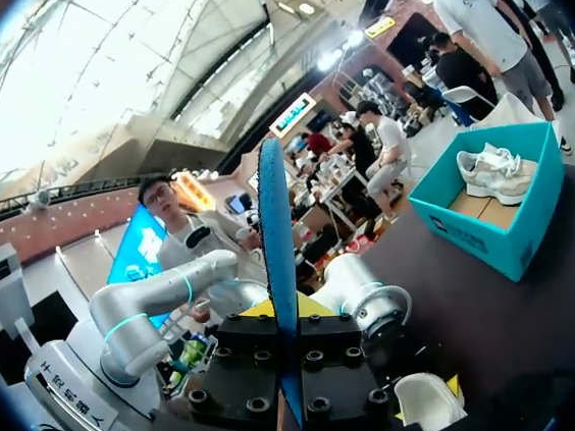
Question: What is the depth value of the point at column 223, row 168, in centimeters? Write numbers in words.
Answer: seven hundred fifty-three centimetres

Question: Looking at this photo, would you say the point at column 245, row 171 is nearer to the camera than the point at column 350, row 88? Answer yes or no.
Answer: no

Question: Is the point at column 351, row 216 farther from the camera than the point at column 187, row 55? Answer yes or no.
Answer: no

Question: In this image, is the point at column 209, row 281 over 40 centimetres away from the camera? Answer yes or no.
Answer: yes

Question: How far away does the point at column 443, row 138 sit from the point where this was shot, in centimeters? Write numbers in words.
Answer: two hundred forty-one centimetres

